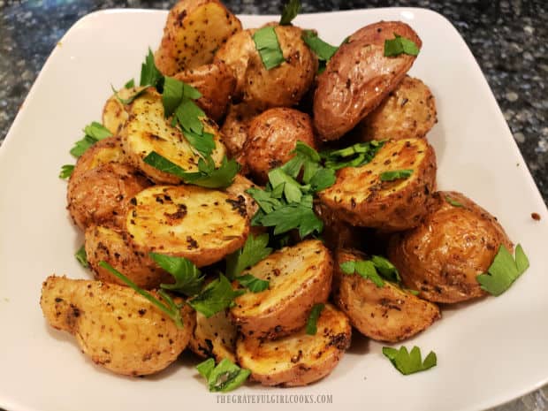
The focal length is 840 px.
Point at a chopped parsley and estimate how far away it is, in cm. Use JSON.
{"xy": [504, 270], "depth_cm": 33.7}
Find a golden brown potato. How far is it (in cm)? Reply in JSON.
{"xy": [116, 325], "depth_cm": 32.4}
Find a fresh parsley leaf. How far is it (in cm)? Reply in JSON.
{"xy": [202, 172], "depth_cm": 35.6}
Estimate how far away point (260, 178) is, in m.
0.382
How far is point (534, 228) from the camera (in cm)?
35.2
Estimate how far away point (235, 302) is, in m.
0.337
